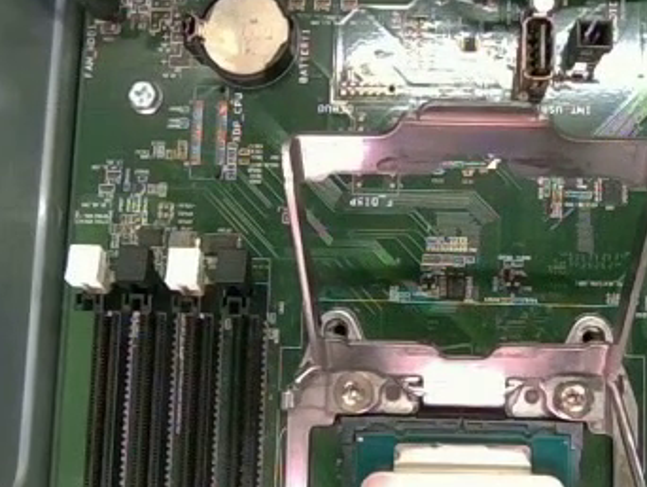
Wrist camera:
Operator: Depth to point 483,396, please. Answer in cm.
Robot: The depth is 15.6 centimeters.
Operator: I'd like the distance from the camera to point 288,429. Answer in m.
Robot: Looks like 0.165 meters.
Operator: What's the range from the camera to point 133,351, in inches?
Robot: Its depth is about 6.7 inches.
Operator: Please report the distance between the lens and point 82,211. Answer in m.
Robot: Depth: 0.179 meters.
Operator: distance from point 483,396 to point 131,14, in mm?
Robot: Close to 119 millimeters.
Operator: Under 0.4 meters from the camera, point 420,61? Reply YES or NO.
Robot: YES
